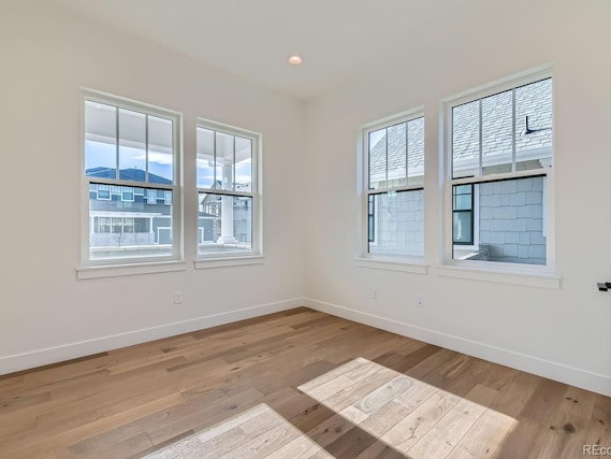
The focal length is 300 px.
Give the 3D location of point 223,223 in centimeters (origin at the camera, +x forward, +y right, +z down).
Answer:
(381, -102, -8)

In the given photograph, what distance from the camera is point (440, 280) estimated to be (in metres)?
2.96

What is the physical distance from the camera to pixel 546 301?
232 cm

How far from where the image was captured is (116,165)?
3.03 m

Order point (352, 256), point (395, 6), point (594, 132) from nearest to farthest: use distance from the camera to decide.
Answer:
point (594, 132) < point (395, 6) < point (352, 256)

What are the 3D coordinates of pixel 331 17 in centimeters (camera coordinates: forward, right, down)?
(270, 23, -188)

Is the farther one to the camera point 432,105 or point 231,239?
point 231,239

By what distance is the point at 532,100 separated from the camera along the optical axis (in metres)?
2.50

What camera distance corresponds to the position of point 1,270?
2409mm

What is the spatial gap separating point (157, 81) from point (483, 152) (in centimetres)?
330

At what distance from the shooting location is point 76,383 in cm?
228

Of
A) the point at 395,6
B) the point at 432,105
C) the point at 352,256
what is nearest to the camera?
the point at 395,6

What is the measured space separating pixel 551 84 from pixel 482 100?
0.52 m

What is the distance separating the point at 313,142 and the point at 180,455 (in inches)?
147

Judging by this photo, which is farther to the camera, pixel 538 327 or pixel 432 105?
pixel 432 105

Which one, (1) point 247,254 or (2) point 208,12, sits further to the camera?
(1) point 247,254

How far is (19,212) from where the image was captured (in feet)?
8.13

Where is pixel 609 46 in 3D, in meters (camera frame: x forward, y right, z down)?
(2.06, 2.08, -1.25)

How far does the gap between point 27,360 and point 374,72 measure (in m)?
4.33

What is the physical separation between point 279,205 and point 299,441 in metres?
2.98

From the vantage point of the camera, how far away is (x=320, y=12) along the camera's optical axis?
2.63m

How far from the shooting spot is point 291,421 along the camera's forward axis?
71.1 inches

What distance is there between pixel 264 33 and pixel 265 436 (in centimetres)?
327
